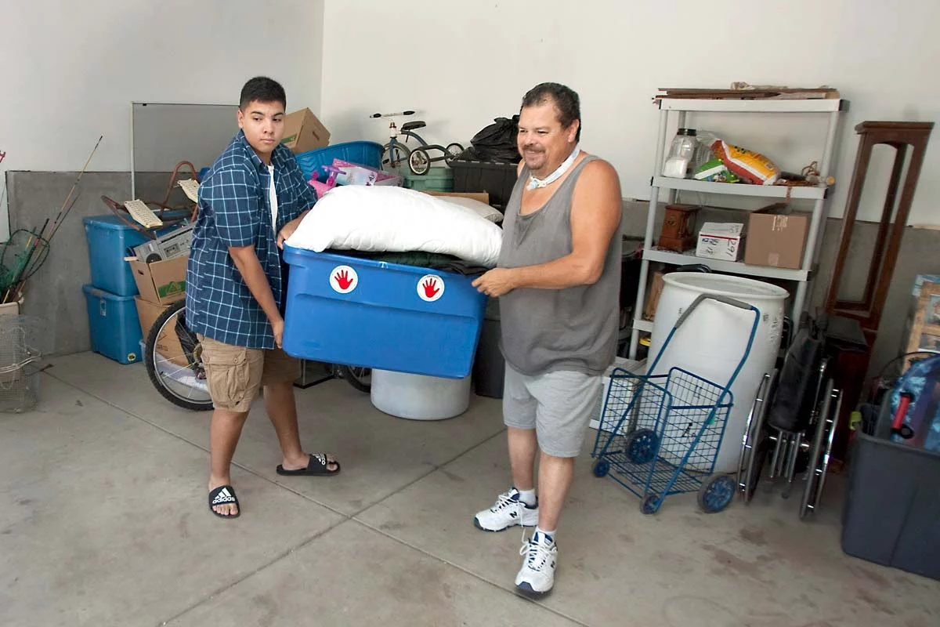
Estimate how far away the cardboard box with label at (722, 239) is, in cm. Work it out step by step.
Edge pixels: (696, 241), (741, 241)
Actual span ~ 22.1 cm
Apparent span = 741 - 696 = 45 px
Focal length ~ 700 px
Depth = focal length * actual span / apparent span = 700 * 22.1 / 45 = 343.8 cm
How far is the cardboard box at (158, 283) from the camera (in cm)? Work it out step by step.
Edge pixels: (129, 263), (187, 263)
Actual span ~ 30.7 cm
Apparent span = 187 - 129 = 58 px
Depth = focal length * actual span / apparent span = 700 * 30.7 / 58 = 370.5 cm
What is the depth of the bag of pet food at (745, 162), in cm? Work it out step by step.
Edge pixels: (710, 148), (780, 172)
Actual span ~ 34.7 cm
Apparent span = sqrt((780 - 710)**2 + (172 - 148)**2) = 74 px
Depth = focal length * actual span / apparent span = 700 * 34.7 / 74 = 328.2 cm
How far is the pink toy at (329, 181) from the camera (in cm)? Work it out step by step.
Edge pixels: (310, 185), (340, 169)
Actual span ~ 17.7 cm
Apparent span = sqrt((340 - 310)**2 + (185 - 169)**2) = 34 px
Depth = focal length * actual span / apparent span = 700 * 17.7 / 34 = 364.4 cm
